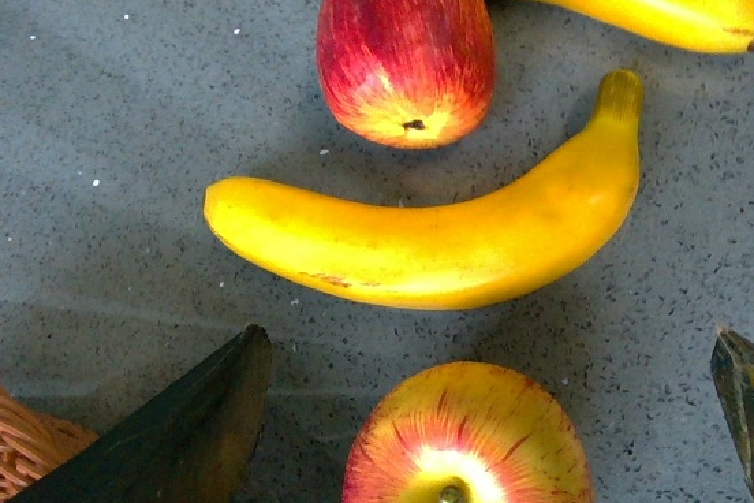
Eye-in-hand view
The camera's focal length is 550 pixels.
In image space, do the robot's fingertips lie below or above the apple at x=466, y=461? above
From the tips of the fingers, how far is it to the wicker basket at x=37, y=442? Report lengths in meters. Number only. 0.161
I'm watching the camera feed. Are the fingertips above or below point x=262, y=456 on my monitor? above
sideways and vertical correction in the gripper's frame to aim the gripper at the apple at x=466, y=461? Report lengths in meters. left: 0.001, down: 0.054
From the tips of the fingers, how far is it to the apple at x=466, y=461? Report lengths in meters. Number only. 0.056
